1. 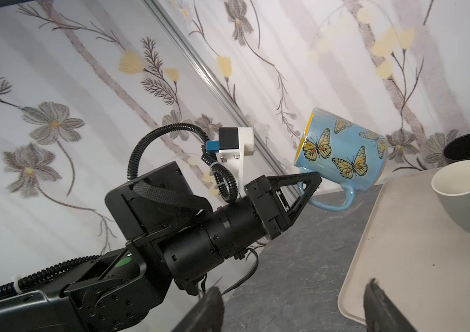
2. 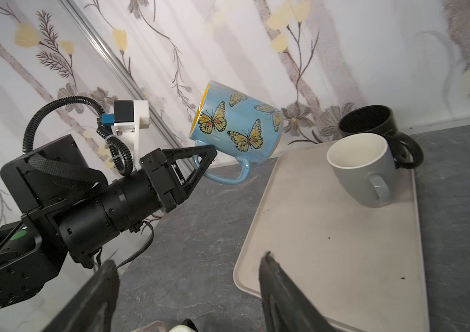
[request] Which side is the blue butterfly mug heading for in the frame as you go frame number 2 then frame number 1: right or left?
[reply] right
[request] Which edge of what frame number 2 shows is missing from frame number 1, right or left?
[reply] right
